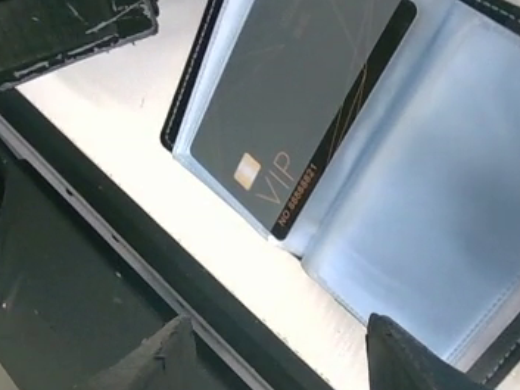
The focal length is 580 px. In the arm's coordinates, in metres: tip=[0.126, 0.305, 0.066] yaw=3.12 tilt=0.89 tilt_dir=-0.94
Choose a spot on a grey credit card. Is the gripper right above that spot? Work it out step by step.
Grey credit card: at (326, 25)
Spot straight below the gripper: (375, 287)
Error right in the image ≈ -0.016 m
Error up in the image ≈ 0.082 m
Image right, in the arm's axes = (cos(yaw), sin(yaw)) = (cos(3.12), sin(3.12)) = (-1.000, 0.022)
Image up, in the arm's axes = (-sin(yaw), cos(yaw)) = (-0.022, -1.000)
Move = error right × image right + error up × image up = -0.016 × (-1.000, 0.022) + 0.082 × (-0.022, -1.000) = (0.014, -0.082) m
Goal = tip + move = (0.126, 0.305) + (0.014, -0.082) = (0.140, 0.223) m
Distance to move = √(0.014² + (-0.082)²) = 0.083 m
Lined up (within 0.02 m)? 0.083 ≥ 0.02, so no
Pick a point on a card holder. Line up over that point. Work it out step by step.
Card holder: at (503, 153)
Spot straight below the gripper: (375, 287)
Error right in the image ≈ 0.038 m
Error up in the image ≈ 0.044 m
Image right, in the arm's axes = (cos(yaw), sin(yaw)) = (cos(3.12), sin(3.12)) = (-1.000, 0.022)
Image up, in the arm's axes = (-sin(yaw), cos(yaw)) = (-0.022, -1.000)
Move = error right × image right + error up × image up = 0.038 × (-1.000, 0.022) + 0.044 × (-0.022, -1.000) = (-0.039, -0.043) m
Goal = tip + move = (0.126, 0.305) + (-0.039, -0.043) = (0.087, 0.262) m
Distance to move = √((-0.039)² + (-0.043)²) = 0.058 m
Lined up before the move (within 0.02 m)? 0.058 ≥ 0.02, so no
